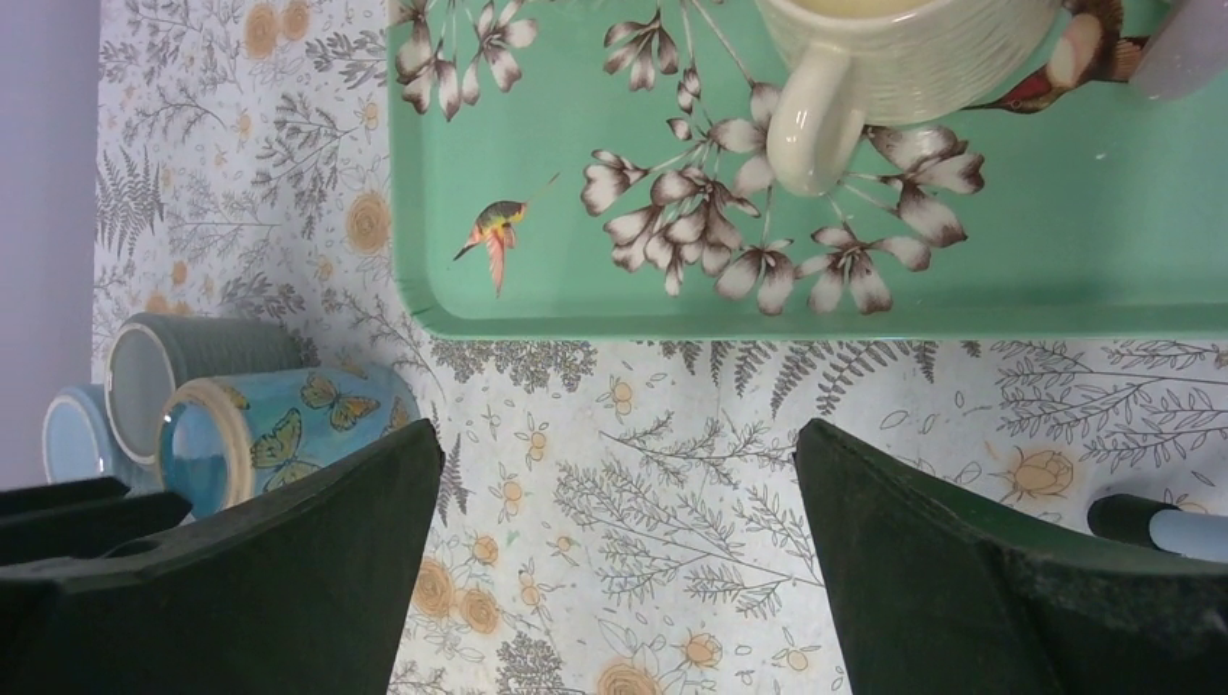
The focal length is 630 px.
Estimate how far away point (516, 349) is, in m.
0.35
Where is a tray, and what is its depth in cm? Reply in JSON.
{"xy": [1046, 199], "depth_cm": 22.8}
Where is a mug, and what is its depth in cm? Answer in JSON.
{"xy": [892, 65], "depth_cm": 19.3}
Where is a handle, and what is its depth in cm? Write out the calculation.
Position in the image: (816, 126)
Opposite edges: (791, 192), (845, 53)
Span in pixels = sqrt((845 - 791)^2 + (192 - 53)^2) = 149 px
True span: about 4.7 cm
Depth = focal length * true span / span in pixels = 630 * 4.7 / 149 = 19.9 cm
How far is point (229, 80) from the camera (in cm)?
47.1
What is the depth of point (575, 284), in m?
0.33
